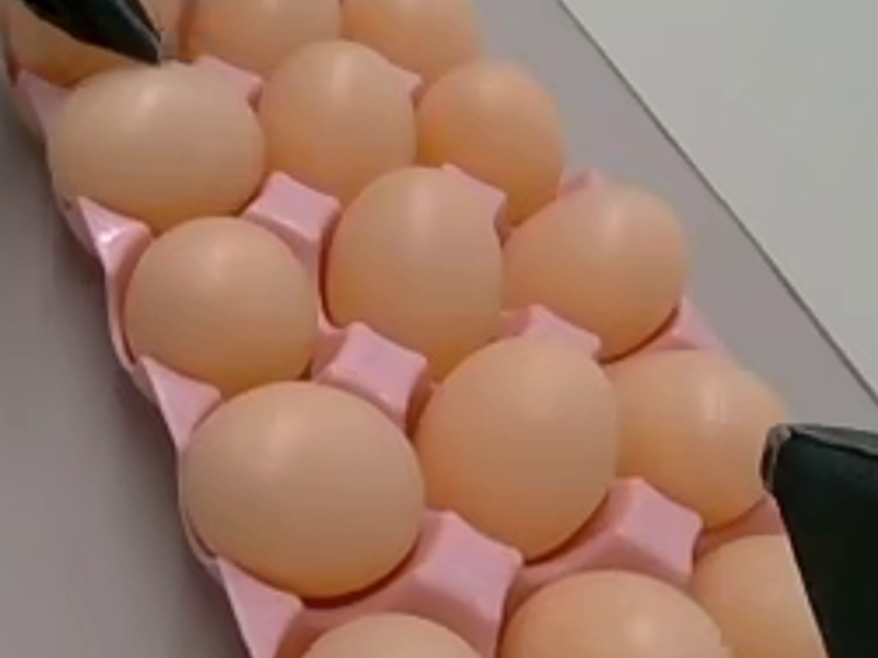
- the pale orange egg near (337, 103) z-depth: 31.8 cm
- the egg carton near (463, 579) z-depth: 25.0 cm
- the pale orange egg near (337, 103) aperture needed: 3.6 cm
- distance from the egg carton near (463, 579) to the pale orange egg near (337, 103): 12.2 cm
